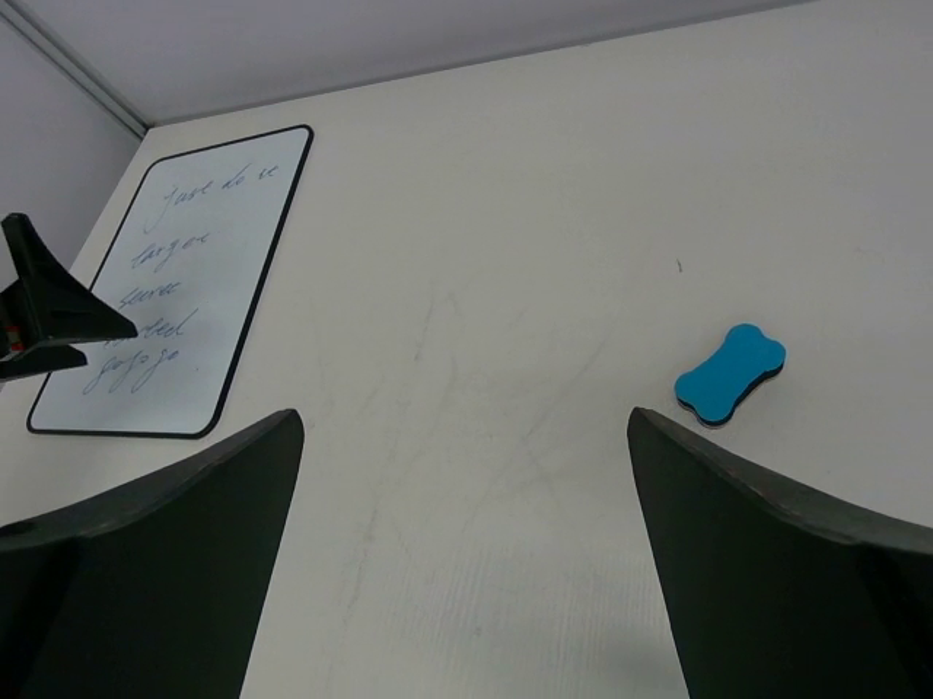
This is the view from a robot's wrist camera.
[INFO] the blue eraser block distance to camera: 38 cm.
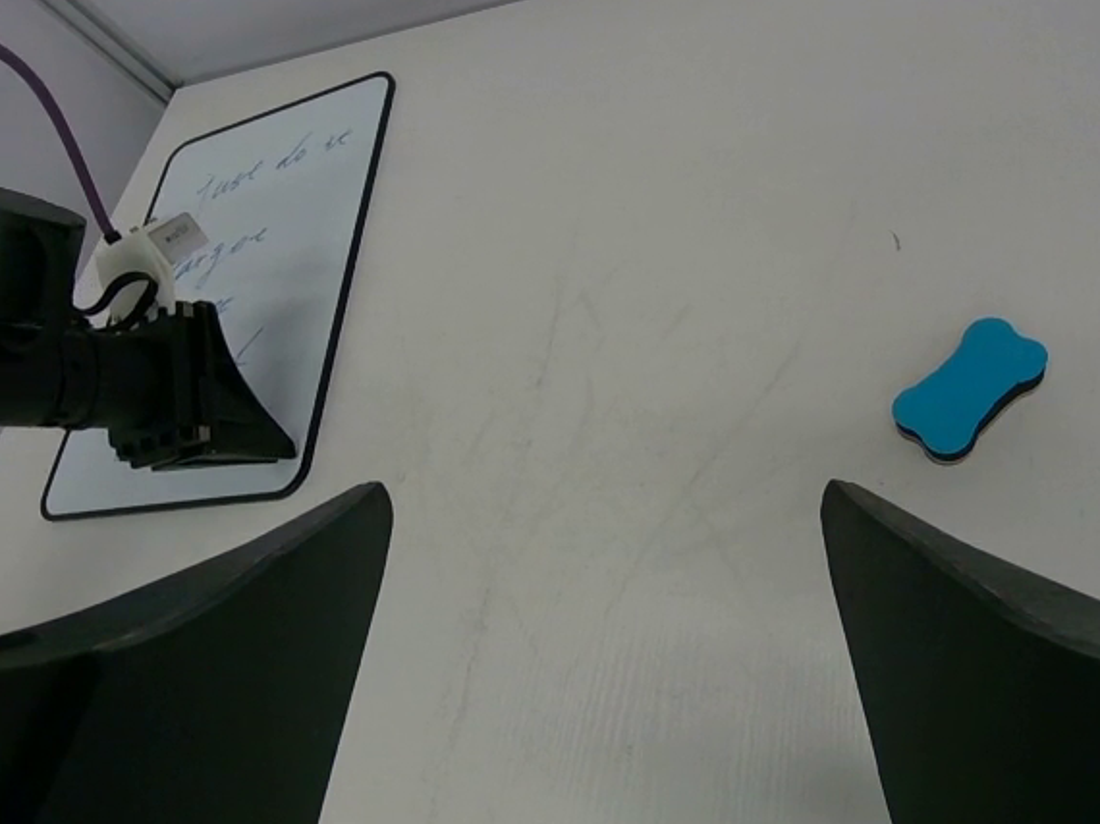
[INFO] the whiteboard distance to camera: 70 cm.
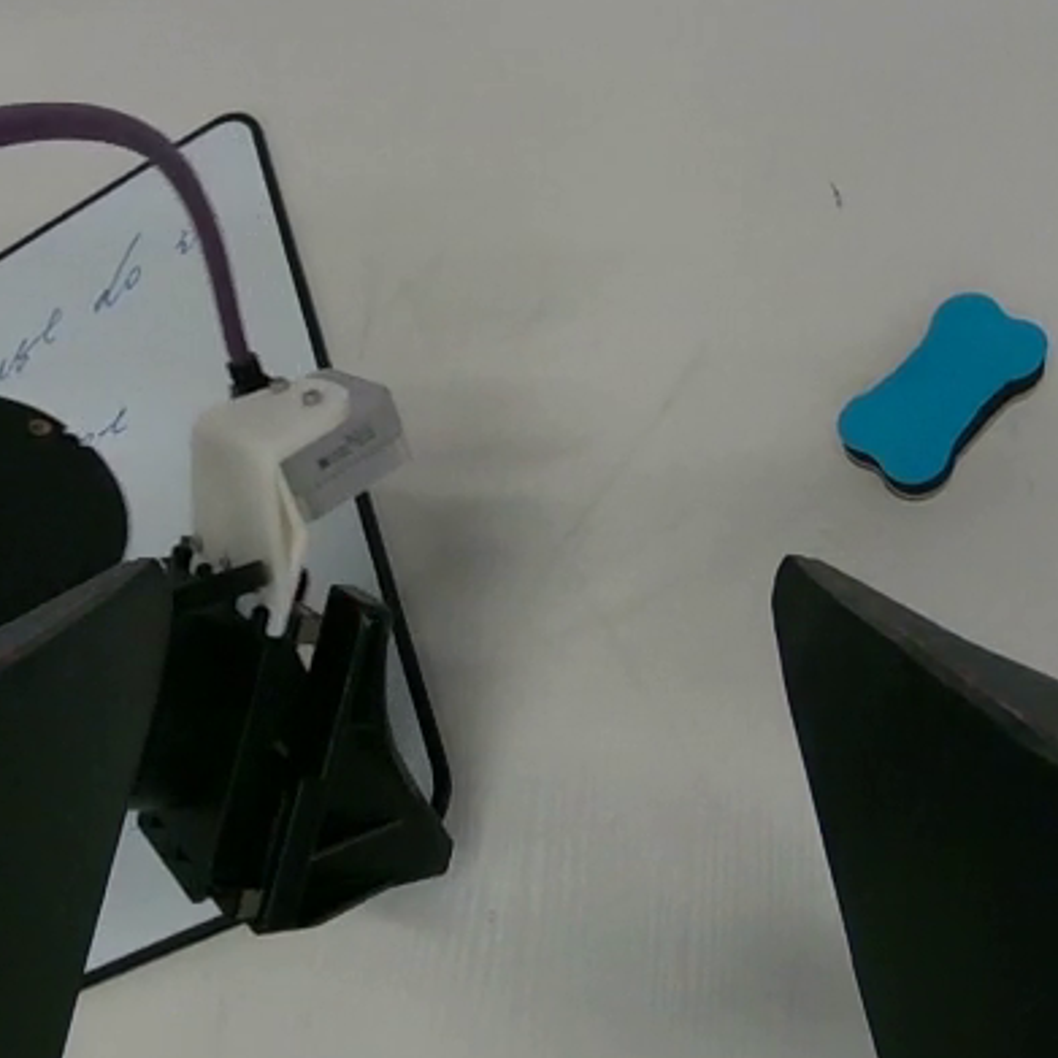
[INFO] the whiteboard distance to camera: 58 cm.
